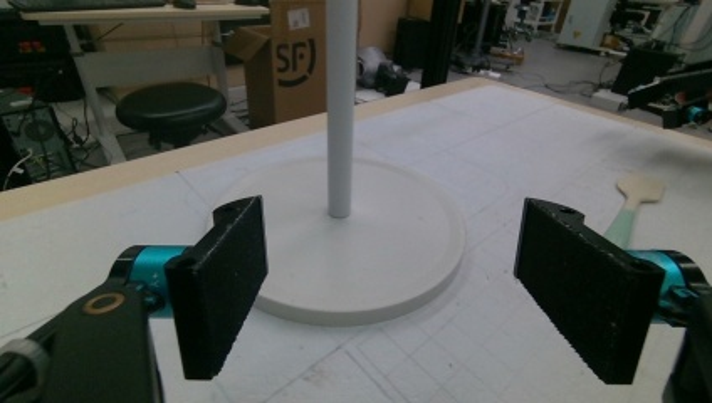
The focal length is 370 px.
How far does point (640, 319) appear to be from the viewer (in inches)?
2.63

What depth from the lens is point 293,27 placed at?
5.192ft

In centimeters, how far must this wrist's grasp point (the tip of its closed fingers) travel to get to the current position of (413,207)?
21.5

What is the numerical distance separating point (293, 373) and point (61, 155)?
62.04 inches

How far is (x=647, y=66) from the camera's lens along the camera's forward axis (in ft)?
8.085

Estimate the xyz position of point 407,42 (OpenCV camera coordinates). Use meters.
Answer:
(0.414, -1.292, 2.953)

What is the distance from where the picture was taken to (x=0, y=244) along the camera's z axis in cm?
27.0

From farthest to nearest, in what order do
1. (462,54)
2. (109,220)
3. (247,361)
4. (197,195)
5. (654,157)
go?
1. (462,54)
2. (654,157)
3. (197,195)
4. (109,220)
5. (247,361)

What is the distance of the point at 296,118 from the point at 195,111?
2.583ft

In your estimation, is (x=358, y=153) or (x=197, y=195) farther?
(x=358, y=153)

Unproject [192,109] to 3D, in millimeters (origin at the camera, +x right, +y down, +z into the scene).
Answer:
(-479, -268, 1060)

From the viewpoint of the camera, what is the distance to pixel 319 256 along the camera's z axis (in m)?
0.265

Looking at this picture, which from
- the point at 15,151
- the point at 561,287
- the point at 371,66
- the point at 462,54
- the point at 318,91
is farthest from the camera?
the point at 462,54

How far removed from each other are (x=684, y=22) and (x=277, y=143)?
13.941 ft

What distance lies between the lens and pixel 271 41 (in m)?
1.554

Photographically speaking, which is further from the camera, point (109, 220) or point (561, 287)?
point (109, 220)

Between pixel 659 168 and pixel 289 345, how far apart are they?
1.632ft

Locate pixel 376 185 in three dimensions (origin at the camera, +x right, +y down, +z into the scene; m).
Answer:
(0.020, -0.016, 0.351)

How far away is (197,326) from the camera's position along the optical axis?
2.82 inches

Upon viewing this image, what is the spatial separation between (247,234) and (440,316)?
0.179 m

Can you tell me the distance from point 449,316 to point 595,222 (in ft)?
0.662

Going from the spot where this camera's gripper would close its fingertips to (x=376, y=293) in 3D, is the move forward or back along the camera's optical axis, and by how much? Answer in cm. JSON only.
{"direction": "forward", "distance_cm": 12.5}

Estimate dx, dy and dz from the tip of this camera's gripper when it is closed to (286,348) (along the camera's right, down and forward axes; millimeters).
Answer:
(-50, 78, 99)

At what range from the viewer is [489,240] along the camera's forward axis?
0.309m

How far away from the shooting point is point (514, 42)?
4.071m

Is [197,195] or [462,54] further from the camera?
[462,54]

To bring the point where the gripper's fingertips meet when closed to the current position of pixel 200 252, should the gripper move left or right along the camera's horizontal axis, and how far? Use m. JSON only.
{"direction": "left", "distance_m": 0.042}
